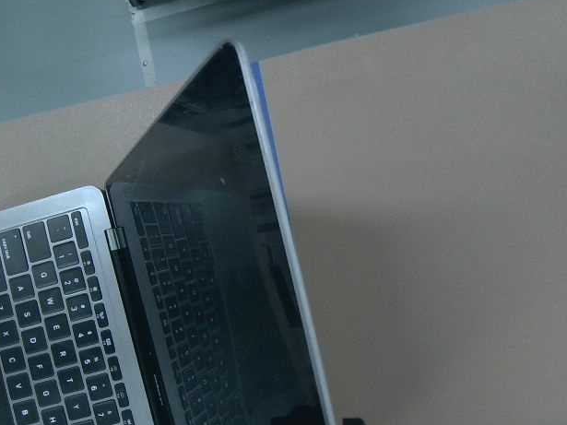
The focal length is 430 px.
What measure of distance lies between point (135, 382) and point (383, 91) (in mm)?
261

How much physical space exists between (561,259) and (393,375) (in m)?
0.136

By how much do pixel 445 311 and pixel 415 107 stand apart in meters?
0.141

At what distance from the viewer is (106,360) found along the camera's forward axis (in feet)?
0.961

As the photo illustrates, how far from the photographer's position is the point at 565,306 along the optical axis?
0.924 feet

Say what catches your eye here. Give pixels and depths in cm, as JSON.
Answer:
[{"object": "grey laptop", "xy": [75, 305], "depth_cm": 29.5}]

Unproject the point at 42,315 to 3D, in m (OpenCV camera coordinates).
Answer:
(-0.166, 0.071, 0.296)

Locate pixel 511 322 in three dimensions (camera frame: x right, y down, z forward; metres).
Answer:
(0.153, 0.074, 0.285)

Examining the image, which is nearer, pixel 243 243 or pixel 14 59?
pixel 243 243

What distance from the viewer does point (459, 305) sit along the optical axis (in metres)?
0.289

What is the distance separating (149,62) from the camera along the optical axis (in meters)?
1.171

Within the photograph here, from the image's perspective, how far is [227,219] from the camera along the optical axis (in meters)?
0.220

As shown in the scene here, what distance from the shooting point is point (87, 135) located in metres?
0.311

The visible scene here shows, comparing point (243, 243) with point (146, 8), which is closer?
point (243, 243)

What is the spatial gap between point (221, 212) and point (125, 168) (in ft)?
0.306

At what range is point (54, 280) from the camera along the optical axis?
296 millimetres

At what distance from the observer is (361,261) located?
0.296 m

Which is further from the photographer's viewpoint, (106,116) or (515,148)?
(106,116)
